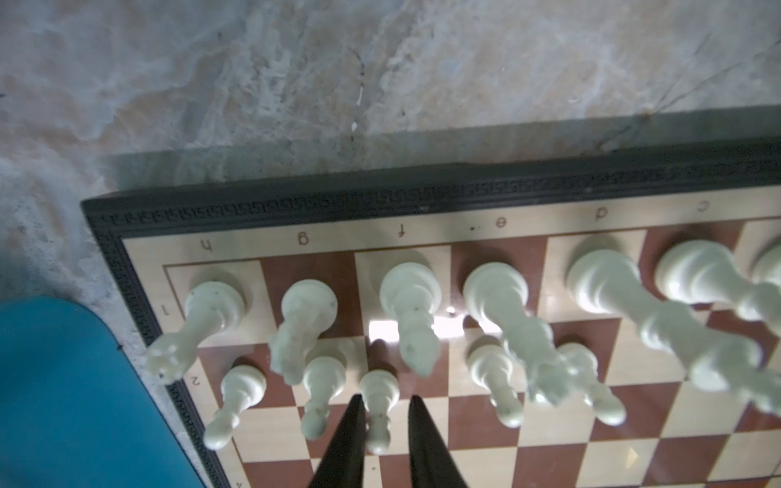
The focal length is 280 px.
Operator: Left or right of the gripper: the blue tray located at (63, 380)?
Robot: left
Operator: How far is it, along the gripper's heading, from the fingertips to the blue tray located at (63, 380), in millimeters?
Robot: 10
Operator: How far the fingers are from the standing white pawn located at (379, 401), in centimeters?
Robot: 0.4
